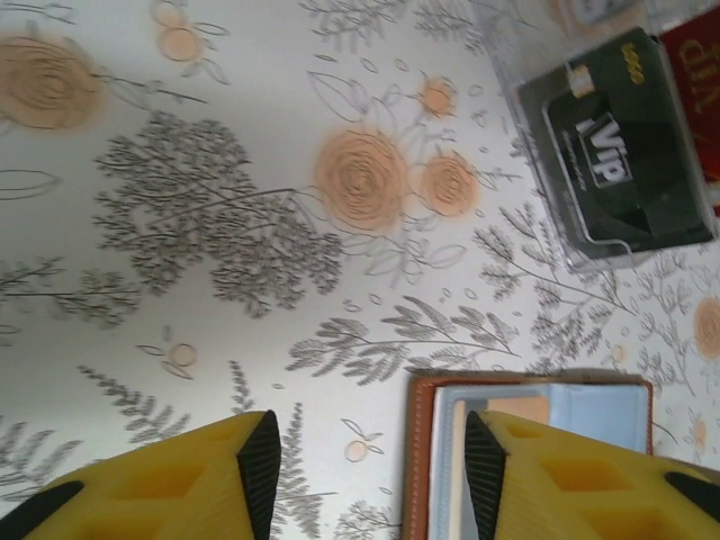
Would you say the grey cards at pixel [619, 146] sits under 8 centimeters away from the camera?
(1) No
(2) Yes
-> 1
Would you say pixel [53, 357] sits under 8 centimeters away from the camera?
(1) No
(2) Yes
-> 1
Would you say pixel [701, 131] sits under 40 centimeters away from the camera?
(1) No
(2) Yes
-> 2
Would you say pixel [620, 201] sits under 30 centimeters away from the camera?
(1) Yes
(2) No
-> 1
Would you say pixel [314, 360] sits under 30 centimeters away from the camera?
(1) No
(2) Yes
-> 2
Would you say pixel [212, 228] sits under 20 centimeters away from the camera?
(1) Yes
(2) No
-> 1
